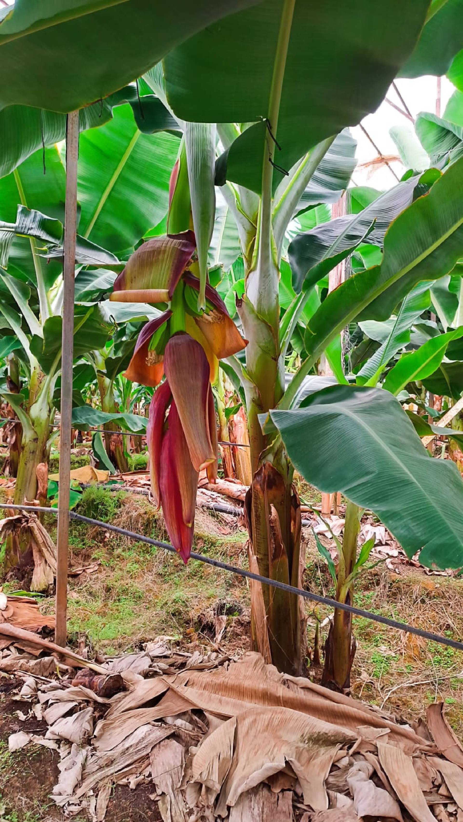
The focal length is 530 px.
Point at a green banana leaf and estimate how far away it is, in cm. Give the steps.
Location: (202, 192)
Edges: (200, 122), (203, 308)
Apparent size = sqrt((203 - 200)^2 + (308 - 122)^2) = 186 px
Real size: about 46.1 cm
Depth = focal length * real size / apparent size = 530 * 46.1 / 186 = 131.4 cm
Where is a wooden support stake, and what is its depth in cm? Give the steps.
Location: (67, 370)
Edges: (63, 645), (75, 111)
Apparent size = sqrt((75 - 63)^2 + (645 - 111)^2) = 534 px
Real size: about 177.4 cm
Depth = focal length * real size / apparent size = 530 * 177.4 / 534 = 176.1 cm
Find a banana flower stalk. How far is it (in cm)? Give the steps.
Location: (182, 370)
Edges: (170, 234), (187, 557)
Apparent size = sqrt((187 - 170)^2 + (557 - 234)^2) = 323 px
Real size: about 88.8 cm
Depth = focal length * real size / apparent size = 530 * 88.8 / 323 = 145.7 cm
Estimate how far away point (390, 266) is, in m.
1.631
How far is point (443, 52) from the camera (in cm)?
156.4
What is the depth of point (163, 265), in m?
1.306
